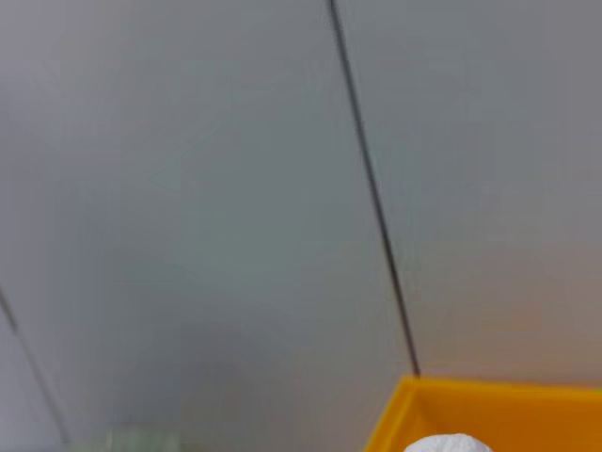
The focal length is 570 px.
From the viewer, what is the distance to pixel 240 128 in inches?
15.20

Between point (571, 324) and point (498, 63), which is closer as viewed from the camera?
point (498, 63)

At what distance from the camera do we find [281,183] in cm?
39.3

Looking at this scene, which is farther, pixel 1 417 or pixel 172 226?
pixel 1 417

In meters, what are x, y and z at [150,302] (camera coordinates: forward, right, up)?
(0.483, -0.133, -0.064)

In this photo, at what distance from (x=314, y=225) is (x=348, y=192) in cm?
3.7

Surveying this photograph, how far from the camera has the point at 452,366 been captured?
41.7 centimetres

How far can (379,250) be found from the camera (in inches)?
15.51

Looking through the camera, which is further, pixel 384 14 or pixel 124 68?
pixel 124 68

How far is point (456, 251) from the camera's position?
37.6cm

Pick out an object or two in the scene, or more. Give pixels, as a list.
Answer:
- white paper ball [451,443]

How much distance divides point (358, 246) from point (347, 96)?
0.339ft

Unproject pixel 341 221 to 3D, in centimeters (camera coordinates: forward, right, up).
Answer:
(39.1, 2.4, 0.4)

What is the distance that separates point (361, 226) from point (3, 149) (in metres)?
0.300

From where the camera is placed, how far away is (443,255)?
38.0cm

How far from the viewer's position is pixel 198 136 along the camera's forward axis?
0.400 meters

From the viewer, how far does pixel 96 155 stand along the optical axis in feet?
1.431

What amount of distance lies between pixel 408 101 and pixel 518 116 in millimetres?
63
